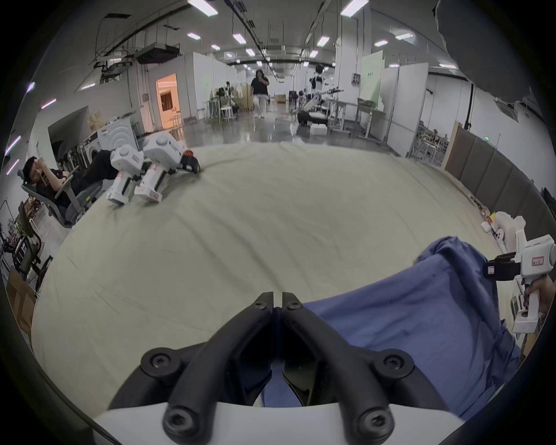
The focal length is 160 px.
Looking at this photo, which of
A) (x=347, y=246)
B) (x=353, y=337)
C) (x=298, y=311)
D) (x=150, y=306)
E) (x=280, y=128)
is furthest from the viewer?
(x=280, y=128)

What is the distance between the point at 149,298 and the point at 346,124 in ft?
16.885

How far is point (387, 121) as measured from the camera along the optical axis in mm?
2430

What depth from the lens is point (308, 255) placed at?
0.872ft

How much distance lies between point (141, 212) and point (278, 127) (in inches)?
148.03

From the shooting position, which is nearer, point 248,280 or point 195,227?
point 248,280

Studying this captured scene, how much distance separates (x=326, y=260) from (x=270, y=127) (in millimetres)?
3894

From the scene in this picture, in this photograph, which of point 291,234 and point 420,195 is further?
point 420,195

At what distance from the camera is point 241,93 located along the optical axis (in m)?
5.110

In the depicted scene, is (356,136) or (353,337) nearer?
(353,337)

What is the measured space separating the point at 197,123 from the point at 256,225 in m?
6.044

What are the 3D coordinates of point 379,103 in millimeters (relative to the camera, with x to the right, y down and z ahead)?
(2062, -2443, 2351)

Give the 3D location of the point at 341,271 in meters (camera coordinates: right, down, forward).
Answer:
(0.100, 0.077, 0.242)

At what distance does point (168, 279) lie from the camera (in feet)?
0.728

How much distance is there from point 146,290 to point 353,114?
17.423 ft

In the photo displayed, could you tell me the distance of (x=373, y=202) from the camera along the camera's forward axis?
0.382 metres

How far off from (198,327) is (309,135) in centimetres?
330.3

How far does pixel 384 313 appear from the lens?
0.154 meters

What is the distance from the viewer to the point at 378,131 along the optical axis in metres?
2.853

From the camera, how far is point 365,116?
3.281m

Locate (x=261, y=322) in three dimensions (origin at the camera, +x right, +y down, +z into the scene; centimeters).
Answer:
(-0.9, 5.2, 7.5)

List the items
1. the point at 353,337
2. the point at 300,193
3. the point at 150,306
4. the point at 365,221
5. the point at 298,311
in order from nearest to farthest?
the point at 298,311 → the point at 353,337 → the point at 150,306 → the point at 365,221 → the point at 300,193

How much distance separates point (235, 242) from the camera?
0.934ft
